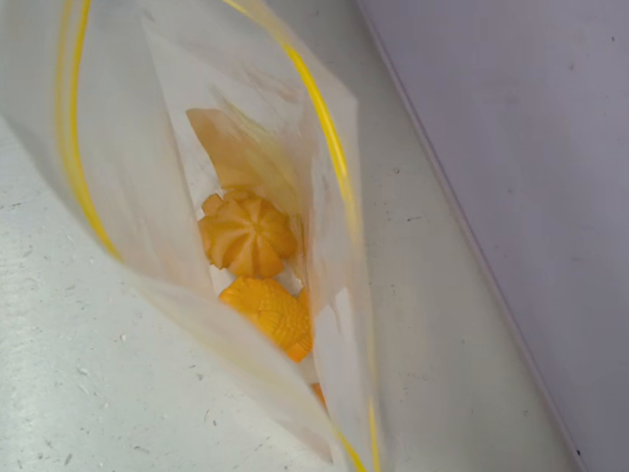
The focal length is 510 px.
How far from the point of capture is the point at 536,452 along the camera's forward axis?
274 millimetres

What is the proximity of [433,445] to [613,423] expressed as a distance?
4.14 inches

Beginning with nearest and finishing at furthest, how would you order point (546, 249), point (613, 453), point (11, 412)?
1. point (11, 412)
2. point (613, 453)
3. point (546, 249)

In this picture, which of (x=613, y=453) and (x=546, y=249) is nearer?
(x=613, y=453)

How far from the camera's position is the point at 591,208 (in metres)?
0.325

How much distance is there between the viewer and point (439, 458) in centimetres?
26.6

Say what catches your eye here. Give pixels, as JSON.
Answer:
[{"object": "cookies", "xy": [250, 235]}]

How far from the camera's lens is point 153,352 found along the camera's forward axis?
0.258 meters

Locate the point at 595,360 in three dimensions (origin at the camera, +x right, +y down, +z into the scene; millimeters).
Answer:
(162, 67, 294)

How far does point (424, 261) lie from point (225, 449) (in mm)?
142

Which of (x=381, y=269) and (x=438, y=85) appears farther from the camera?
(x=438, y=85)

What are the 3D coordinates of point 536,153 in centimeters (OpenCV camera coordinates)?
(14.6, -5.0, 33.2)

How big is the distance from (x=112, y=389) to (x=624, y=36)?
0.402 m

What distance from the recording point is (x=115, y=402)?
250 millimetres

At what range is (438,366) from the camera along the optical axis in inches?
11.03

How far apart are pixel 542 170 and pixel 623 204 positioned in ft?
0.187

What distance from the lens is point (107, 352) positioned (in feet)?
0.837

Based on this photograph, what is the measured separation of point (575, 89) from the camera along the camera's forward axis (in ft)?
1.152
